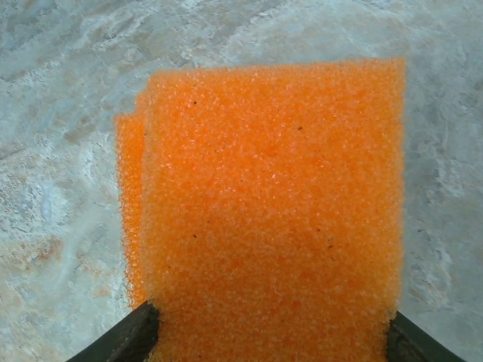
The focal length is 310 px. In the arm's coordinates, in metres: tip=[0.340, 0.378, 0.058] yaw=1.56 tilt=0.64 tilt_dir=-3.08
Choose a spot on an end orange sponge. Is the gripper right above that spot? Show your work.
End orange sponge: at (270, 200)
Going straight down, the gripper lands at: (264, 305)
Gap right in the picture ≈ 0.003 m
Gap up in the picture ≈ 0.028 m
Picture right, in the arm's axes = (cos(yaw), sin(yaw)) = (cos(1.56), sin(1.56)) = (0.011, 1.000)
Picture up, in the arm's axes = (-sin(yaw), cos(yaw)) = (-1.000, 0.011)
Move = gap right · picture right + gap up · picture up = 0.003 · (0.011, 1.000) + 0.028 · (-1.000, 0.011) = (-0.028, 0.003) m
Goal = tip + move = (0.340, 0.378) + (-0.028, 0.003) = (0.312, 0.381) m
Distance to move = √((-0.028)² + 0.003²) = 0.028 m
Lined up (within 0.02 m)? 0.028 ≥ 0.02, so no
